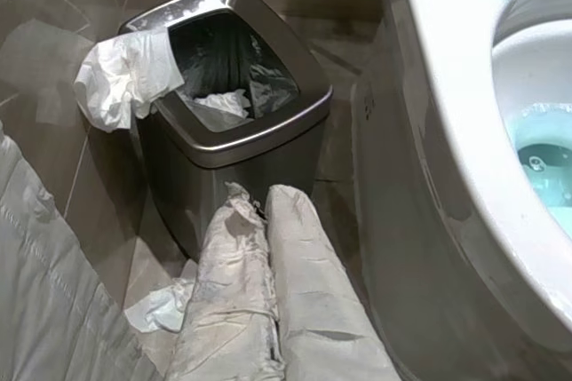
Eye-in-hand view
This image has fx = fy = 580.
<question>The crumpled tissue seen at (x=121, y=78) and the toilet bowl seen at (x=436, y=135): which one is nearer to the camera?</question>
<answer>The toilet bowl is nearer.</answer>
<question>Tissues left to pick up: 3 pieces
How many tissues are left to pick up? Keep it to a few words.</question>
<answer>3 pieces</answer>
<question>To pick up the crumpled tissue seen at (x=121, y=78), how wide is it across in inches?</question>
<answer>Close to 4.2 inches.</answer>
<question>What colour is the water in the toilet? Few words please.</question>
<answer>Light blue-green</answer>
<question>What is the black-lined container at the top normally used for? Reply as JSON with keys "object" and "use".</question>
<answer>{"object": "trash bin", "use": "holding waste"}</answer>
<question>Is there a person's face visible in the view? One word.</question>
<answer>No</answer>
